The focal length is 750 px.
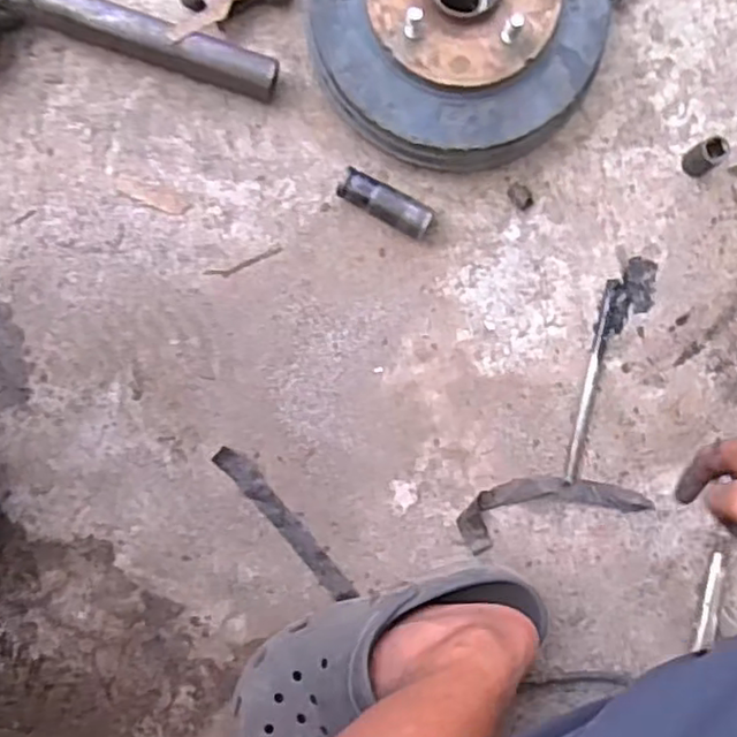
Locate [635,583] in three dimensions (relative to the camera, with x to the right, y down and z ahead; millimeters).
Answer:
(224, 180, 613)

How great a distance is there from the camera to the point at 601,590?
61.5cm

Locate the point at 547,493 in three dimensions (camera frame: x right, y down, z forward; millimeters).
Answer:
(149, 104, 611)

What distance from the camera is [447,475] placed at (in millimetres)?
616

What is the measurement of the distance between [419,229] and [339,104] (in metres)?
0.113

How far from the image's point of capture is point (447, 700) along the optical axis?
42.6cm

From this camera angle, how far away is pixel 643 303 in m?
0.616

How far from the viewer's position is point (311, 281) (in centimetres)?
61.6

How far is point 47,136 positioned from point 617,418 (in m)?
0.517

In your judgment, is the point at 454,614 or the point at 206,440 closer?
the point at 454,614

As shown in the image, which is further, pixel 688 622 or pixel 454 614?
pixel 688 622

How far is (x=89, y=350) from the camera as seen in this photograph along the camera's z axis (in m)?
0.614

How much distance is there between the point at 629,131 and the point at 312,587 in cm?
46.0

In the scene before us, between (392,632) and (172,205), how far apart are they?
37.7 centimetres

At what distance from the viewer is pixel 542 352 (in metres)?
0.616

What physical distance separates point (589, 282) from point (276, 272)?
0.846 ft

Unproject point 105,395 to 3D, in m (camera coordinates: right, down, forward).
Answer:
(-0.213, 0.023, 0.613)

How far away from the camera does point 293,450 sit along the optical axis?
0.616m

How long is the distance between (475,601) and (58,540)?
0.341m

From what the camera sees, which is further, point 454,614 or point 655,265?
point 655,265

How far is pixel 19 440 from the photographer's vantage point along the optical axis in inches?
24.07
